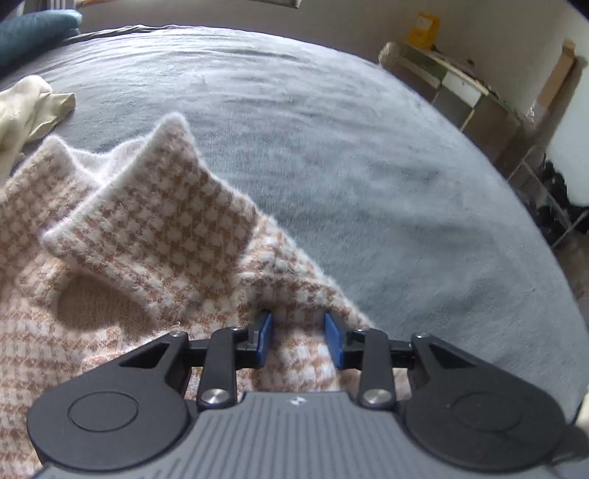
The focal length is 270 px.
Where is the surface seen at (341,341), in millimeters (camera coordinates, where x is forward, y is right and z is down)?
(100, 18, 35)

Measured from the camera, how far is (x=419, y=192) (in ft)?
1.076

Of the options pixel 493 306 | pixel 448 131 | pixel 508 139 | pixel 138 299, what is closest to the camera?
pixel 138 299

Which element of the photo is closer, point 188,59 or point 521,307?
point 521,307

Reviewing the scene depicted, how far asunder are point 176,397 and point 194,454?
19 millimetres

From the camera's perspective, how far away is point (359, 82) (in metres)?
0.599

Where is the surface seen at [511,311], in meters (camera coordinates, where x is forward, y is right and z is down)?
(0.252, 0.262, 0.074)

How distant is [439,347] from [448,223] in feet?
0.916

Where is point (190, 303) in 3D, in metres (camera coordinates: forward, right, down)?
(0.147, -0.060, 0.030)

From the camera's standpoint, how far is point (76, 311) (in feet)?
0.402

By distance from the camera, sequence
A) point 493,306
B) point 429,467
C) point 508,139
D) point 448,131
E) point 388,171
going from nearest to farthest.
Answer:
1. point 429,467
2. point 493,306
3. point 388,171
4. point 448,131
5. point 508,139

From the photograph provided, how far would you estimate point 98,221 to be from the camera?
5.19 inches

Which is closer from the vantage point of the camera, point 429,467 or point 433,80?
point 429,467

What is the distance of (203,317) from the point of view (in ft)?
0.479

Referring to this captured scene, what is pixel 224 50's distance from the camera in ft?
1.644

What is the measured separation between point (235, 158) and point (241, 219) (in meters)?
0.117

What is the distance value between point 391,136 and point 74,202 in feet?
1.471

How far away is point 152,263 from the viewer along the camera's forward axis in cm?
14.6

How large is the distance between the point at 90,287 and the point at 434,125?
0.742 meters

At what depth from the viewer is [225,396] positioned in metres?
0.062

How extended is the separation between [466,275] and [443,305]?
68 millimetres

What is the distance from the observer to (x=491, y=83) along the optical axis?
1225 mm

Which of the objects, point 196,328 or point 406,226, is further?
point 406,226
